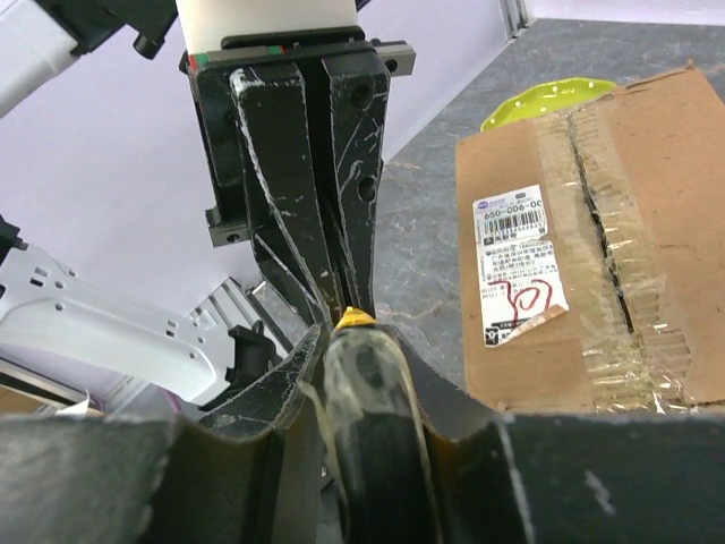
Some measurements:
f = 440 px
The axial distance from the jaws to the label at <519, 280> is 10.3 cm.
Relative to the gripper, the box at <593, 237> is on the right.
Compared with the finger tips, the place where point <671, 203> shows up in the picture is higher.
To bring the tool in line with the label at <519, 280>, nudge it right.
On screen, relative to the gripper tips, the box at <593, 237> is higher.
